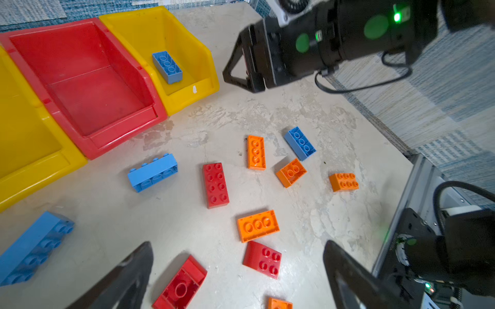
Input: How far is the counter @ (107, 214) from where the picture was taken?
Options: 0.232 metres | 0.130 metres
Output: 0.232 metres
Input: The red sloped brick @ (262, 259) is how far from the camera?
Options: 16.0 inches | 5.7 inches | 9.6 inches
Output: 9.6 inches
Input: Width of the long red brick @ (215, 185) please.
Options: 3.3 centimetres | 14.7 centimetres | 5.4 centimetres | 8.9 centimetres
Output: 3.3 centimetres
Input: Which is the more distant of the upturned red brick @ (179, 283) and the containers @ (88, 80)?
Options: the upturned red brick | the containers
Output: the containers
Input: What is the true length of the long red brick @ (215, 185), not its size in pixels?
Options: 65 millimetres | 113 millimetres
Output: 65 millimetres
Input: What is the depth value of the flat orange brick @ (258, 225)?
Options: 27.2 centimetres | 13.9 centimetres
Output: 27.2 centimetres
